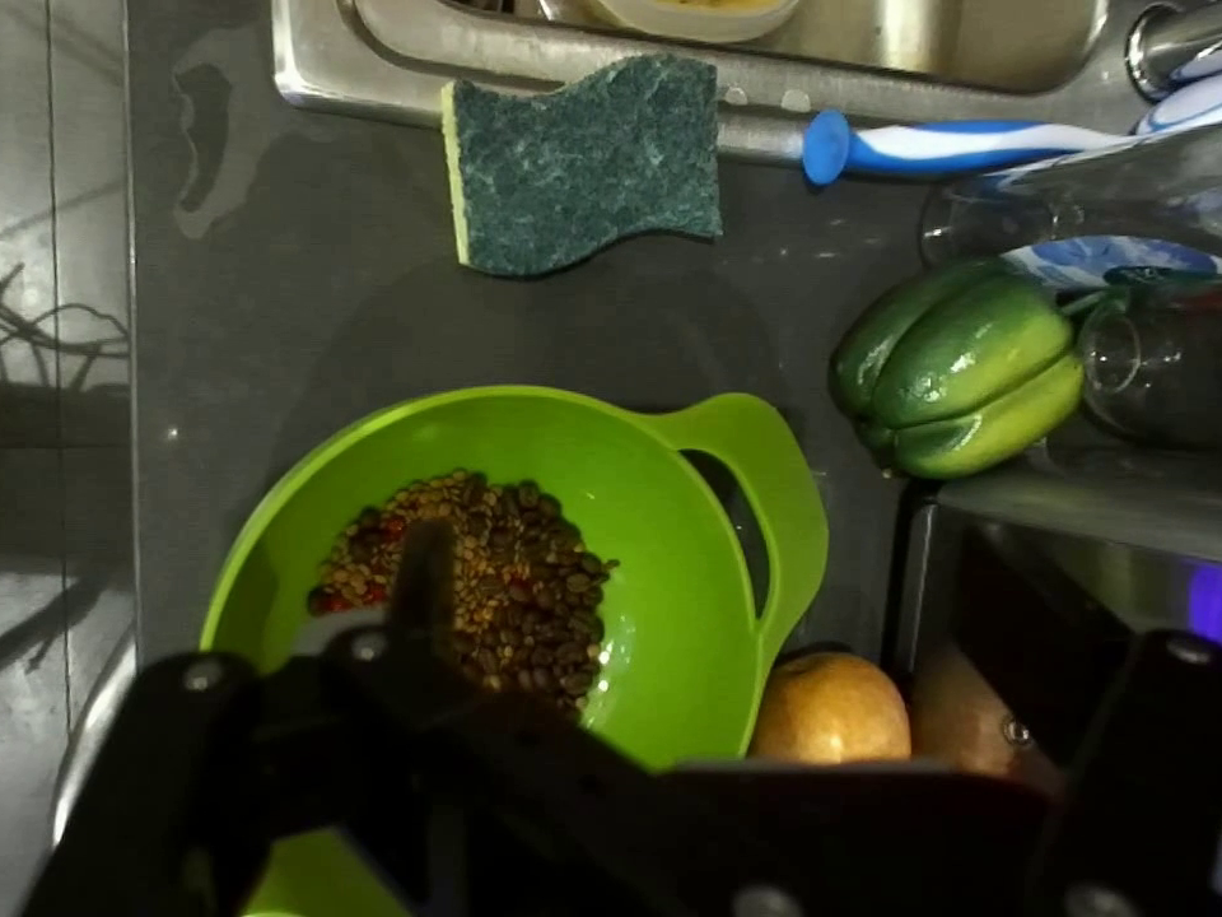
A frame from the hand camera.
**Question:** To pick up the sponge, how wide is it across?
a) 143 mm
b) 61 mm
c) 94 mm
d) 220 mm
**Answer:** b)

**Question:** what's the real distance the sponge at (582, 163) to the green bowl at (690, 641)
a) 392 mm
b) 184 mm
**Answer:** b)

